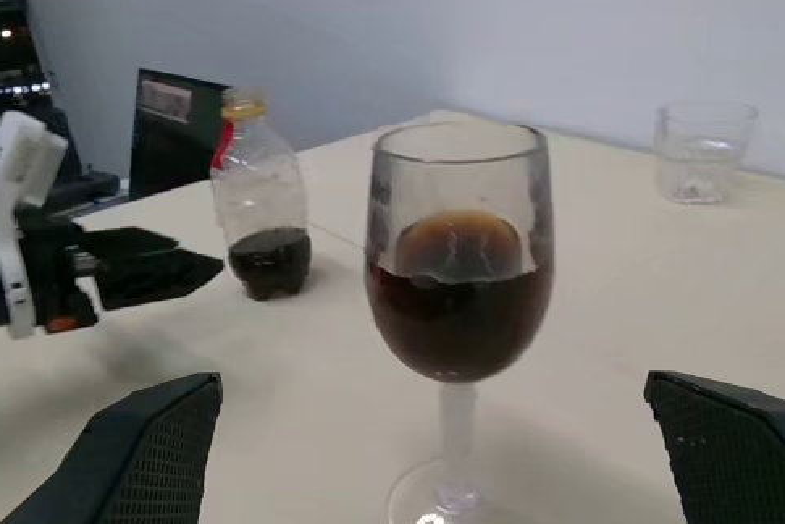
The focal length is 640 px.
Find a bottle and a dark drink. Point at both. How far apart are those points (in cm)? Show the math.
Bottle: pixel (257, 178), depth: about 45.0 cm
Dark drink: pixel (272, 257), depth: about 47.3 cm
Difference in the image plane: about 5.4 cm
Depth difference = 47.3 - 45.0 = 2.3 cm
Distance = sqrt(difference in the image plane^2 + depth difference^2) = sqrt(5.4^2 + 2.3^2) = 5.9 cm
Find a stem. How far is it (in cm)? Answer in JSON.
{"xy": [454, 492], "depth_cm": 30.4}
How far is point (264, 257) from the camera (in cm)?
47.1
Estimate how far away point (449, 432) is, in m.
0.30
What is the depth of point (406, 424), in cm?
35.9
